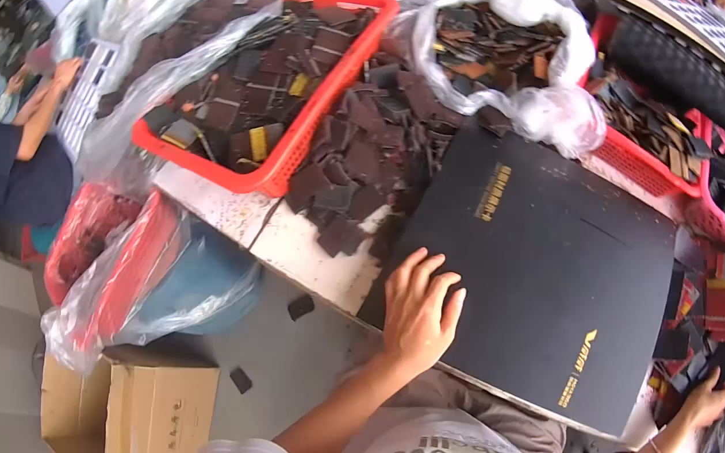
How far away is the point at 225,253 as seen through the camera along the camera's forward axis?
0.903 meters

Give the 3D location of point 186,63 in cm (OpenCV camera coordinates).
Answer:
(-31.4, -28.7, 52.2)

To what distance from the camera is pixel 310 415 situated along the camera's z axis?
0.368 m

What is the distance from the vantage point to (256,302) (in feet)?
3.969

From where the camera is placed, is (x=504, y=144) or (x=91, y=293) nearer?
(x=504, y=144)

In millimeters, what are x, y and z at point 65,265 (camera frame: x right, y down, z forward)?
(-829, 112, 717)

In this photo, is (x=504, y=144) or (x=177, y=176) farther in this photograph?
(x=177, y=176)

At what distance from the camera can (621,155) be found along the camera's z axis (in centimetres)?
46.2

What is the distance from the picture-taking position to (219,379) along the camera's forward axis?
1192 mm

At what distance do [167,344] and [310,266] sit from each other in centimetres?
81.1

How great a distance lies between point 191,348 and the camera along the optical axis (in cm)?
109.0

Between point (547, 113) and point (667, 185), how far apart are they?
0.817 feet

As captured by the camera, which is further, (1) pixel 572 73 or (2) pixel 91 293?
(2) pixel 91 293

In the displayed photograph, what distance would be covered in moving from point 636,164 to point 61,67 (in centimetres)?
143.9

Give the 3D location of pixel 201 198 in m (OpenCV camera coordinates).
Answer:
(-0.295, -0.050, 0.598)

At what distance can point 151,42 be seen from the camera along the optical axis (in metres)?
0.589

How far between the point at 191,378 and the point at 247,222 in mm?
820

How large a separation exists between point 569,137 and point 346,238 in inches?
14.57

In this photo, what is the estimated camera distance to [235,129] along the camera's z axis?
52.6cm

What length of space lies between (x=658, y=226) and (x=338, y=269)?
522mm

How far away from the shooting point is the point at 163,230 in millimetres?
755
